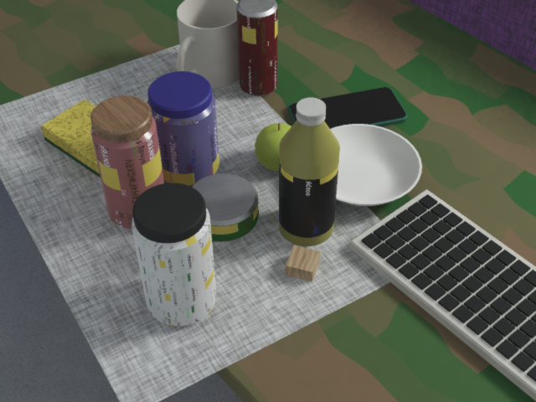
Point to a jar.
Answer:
(185, 126)

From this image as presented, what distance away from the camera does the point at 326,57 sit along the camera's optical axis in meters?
1.172

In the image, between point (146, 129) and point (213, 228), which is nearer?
point (146, 129)

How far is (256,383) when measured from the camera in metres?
0.790

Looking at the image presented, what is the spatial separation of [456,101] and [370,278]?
343 mm

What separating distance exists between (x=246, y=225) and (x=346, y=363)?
201 millimetres

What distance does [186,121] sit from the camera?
90.9 centimetres

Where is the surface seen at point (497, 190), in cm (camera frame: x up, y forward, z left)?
(1.3, 97.7, -28.1)

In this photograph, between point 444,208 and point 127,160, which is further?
point 444,208

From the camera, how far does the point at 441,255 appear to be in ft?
2.905

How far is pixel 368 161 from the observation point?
100.9 cm

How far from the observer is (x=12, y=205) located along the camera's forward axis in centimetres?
185.1

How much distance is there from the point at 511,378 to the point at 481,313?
0.074 metres

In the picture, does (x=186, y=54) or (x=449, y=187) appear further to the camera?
(x=186, y=54)

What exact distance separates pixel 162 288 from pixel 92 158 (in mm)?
264

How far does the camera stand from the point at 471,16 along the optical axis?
4.252ft

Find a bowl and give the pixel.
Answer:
(374, 165)

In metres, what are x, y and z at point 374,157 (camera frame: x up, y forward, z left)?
(0.055, 1.012, -0.136)

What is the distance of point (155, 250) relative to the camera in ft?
2.456
